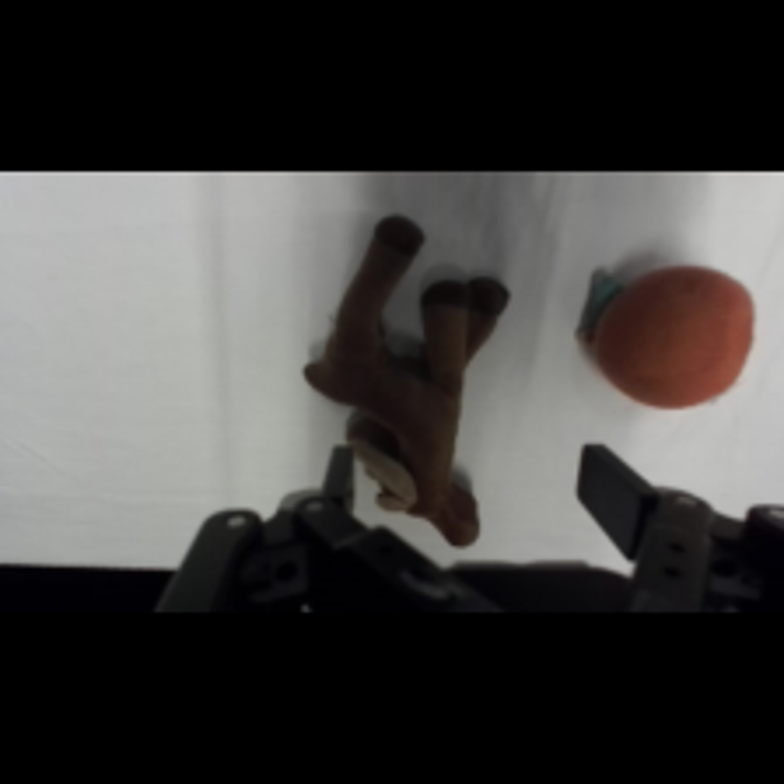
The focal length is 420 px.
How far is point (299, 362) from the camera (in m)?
0.327
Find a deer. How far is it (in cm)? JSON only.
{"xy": [404, 390], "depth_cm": 28.6}
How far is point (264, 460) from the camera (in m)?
0.356
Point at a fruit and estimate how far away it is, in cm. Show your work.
Location: (673, 334)
Edge pixels: (666, 267), (666, 407)
Apparent size = 407 - 267 = 140 px
Physical size: about 8.5 cm
Distance from the camera = focal length * physical size / apparent size = 420 * 8.5 / 140 = 25.5 cm
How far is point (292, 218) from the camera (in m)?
0.293
